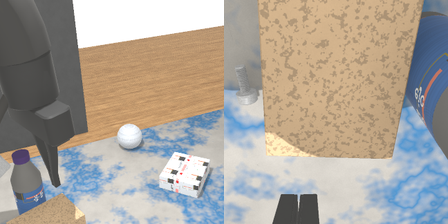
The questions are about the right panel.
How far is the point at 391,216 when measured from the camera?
29.6cm

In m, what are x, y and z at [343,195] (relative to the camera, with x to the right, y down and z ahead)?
(0.007, 0.081, 0.279)

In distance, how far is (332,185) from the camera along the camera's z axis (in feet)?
0.893

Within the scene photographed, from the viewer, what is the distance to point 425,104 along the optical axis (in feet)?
0.447

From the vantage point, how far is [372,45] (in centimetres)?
14.6

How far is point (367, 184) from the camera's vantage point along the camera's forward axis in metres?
0.274

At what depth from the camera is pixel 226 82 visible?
217 millimetres

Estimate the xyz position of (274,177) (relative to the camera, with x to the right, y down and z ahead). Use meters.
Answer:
(-0.057, 0.060, 0.263)

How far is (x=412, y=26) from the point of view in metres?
0.142

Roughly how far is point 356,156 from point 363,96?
0.041 metres

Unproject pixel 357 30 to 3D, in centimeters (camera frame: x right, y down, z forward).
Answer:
(1.1, -4.0, 14.2)

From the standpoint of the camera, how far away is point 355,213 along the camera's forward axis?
292 millimetres

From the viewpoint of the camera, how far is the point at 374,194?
0.921ft

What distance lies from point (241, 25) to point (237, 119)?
7.7 centimetres
